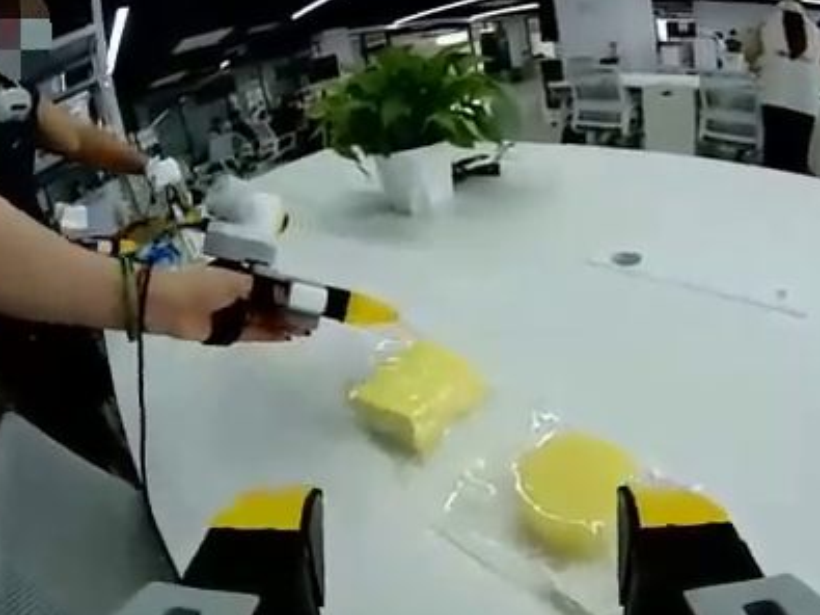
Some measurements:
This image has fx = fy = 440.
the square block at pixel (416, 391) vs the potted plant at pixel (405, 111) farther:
The potted plant.
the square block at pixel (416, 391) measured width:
0.098 m.
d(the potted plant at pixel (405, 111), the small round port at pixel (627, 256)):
0.444 m.
